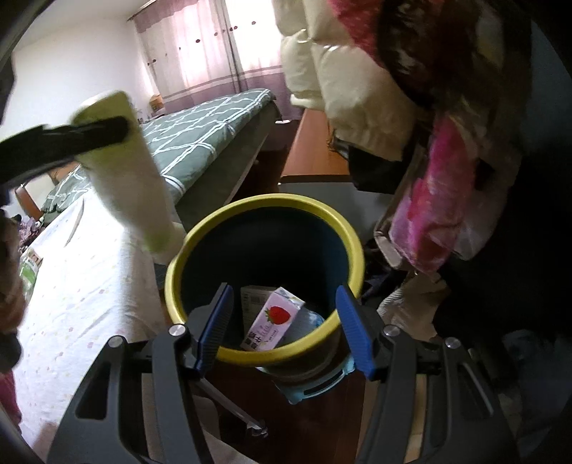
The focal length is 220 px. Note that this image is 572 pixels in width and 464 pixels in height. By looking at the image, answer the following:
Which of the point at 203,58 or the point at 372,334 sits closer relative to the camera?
the point at 372,334

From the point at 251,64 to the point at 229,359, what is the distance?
10.004ft

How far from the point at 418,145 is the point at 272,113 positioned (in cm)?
198.3

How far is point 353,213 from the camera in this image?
2.049ft

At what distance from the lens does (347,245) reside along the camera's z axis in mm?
245

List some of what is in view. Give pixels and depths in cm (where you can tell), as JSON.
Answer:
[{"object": "bin", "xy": [264, 207], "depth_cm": 32.5}, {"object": "pink flowered plastic bag", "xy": [435, 199], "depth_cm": 13.4}, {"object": "white dotted cloth", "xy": [82, 285]}]

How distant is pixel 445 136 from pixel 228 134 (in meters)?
1.19

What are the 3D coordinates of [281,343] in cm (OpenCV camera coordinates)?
(-0.4, 16.9, 31.0)

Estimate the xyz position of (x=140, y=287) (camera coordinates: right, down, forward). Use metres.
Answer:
(-0.175, 0.065, 0.222)

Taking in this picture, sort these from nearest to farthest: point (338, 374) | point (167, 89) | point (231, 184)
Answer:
point (338, 374), point (231, 184), point (167, 89)

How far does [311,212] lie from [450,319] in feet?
0.82

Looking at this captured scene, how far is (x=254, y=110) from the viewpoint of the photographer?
1422 millimetres

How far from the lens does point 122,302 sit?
6.94 inches

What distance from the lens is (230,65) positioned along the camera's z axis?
7.122 ft

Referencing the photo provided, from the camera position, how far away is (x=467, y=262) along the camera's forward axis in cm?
14.5

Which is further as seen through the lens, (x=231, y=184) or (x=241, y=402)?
(x=231, y=184)

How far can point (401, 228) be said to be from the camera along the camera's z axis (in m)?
0.20

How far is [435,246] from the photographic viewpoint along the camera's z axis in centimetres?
16.0
